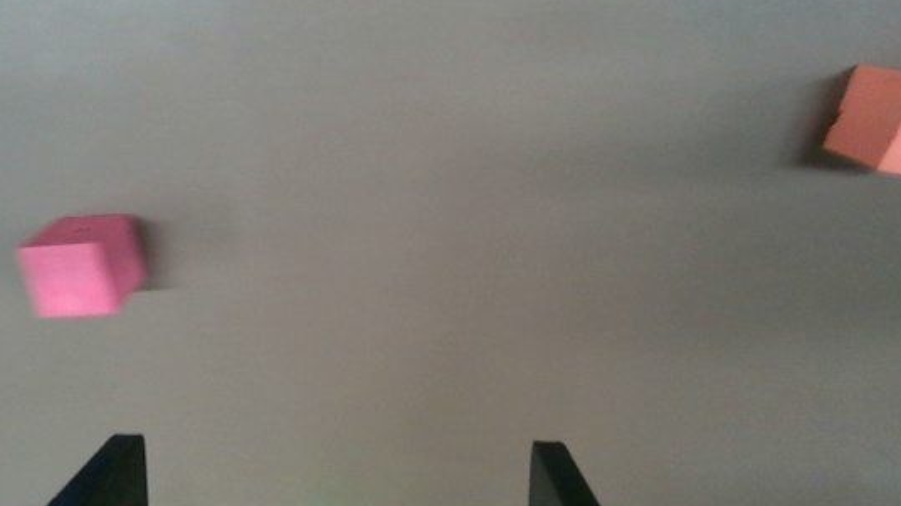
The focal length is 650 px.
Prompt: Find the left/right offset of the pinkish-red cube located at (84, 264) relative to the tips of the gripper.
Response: Left by 207 mm.

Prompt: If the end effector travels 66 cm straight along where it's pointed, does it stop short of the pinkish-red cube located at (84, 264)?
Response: No.

